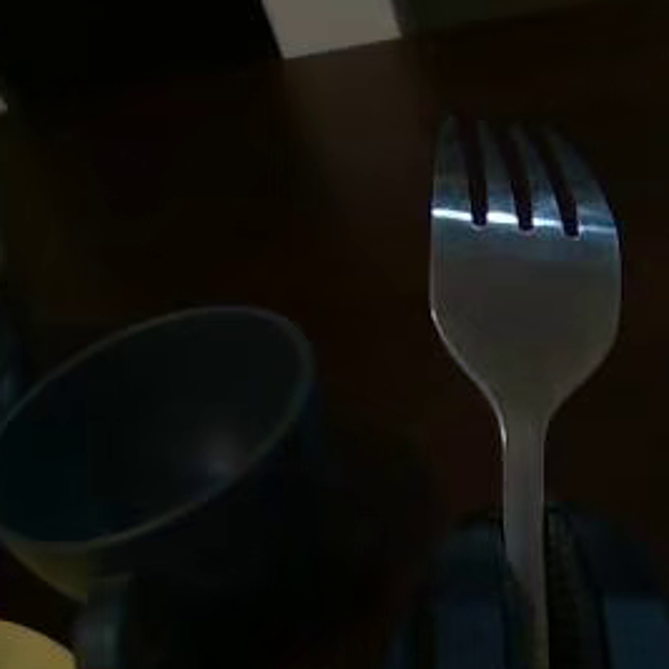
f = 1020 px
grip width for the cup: 7 centimeters
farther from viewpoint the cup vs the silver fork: the cup
